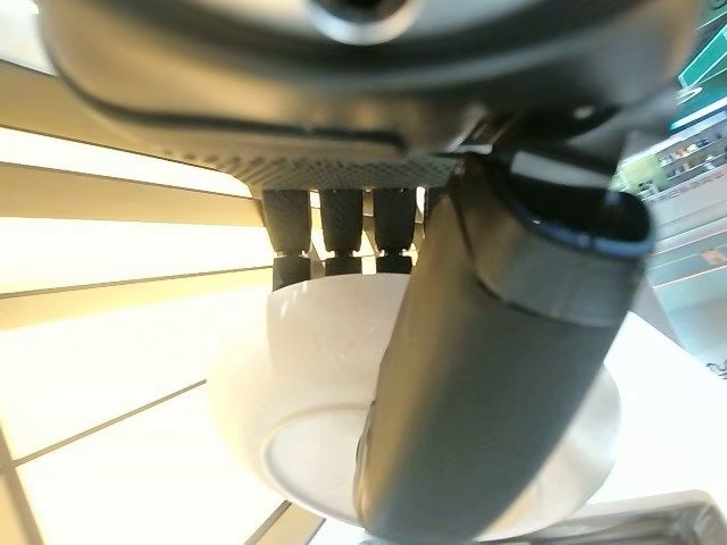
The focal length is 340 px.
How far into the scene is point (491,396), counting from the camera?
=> 6.6 centimeters
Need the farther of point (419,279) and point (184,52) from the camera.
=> point (419,279)
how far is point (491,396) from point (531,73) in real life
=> 5.3 centimeters
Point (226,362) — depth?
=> 12.1 centimeters
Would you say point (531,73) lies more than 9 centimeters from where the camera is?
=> no
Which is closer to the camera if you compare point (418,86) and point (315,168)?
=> point (418,86)
